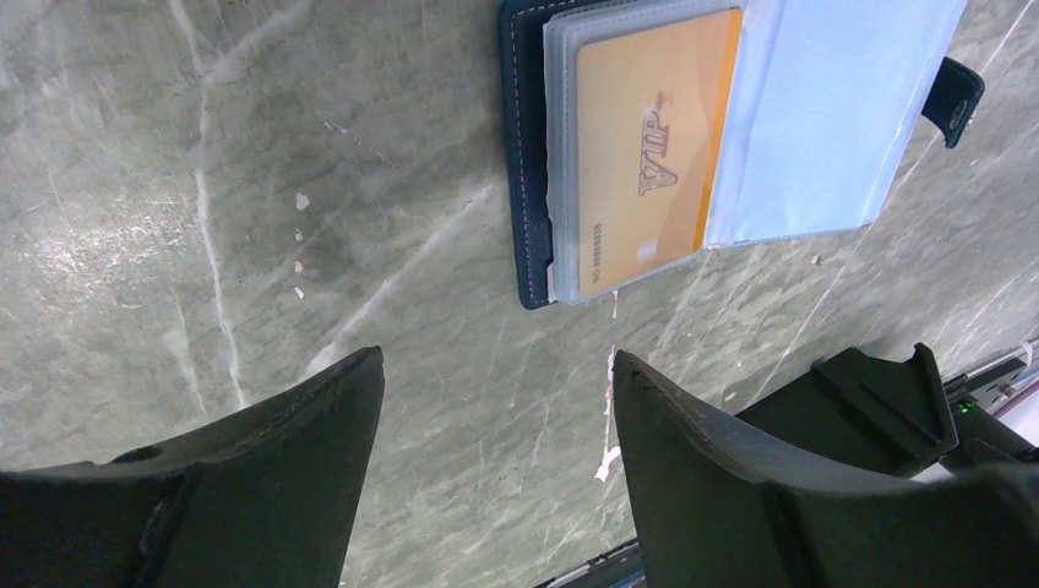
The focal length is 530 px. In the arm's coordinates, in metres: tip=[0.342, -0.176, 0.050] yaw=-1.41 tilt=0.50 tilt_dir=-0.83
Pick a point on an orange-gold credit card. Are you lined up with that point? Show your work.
Orange-gold credit card: at (654, 74)
Spot straight below the gripper: (451, 285)
Gap right in the picture ≈ 0.057 m
Gap up in the picture ≈ 0.066 m
Picture right, in the arm's axes = (cos(yaw), sin(yaw)) = (cos(-1.41), sin(-1.41)) = (0.160, -0.987)
Picture up, in the arm's axes = (-sin(yaw), cos(yaw)) = (0.987, 0.160)
Move = gap right × picture right + gap up × picture up = 0.057 × (0.160, -0.987) + 0.066 × (0.987, 0.160) = (0.074, -0.046) m
Goal = tip + move = (0.342, -0.176) + (0.074, -0.046) = (0.416, -0.222) m
Length of the move = √(0.074² + (-0.046)²) = 0.087 m
Lined up (within 0.02 m)? 0.087 ≥ 0.02, so no
